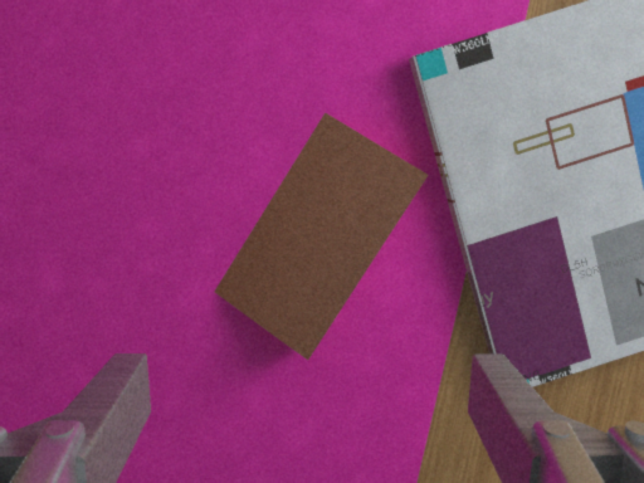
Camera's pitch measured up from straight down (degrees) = 10°
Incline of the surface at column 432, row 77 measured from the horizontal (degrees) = 0°
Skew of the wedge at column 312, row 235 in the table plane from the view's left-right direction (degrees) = 58°
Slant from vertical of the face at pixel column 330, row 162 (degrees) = 69°
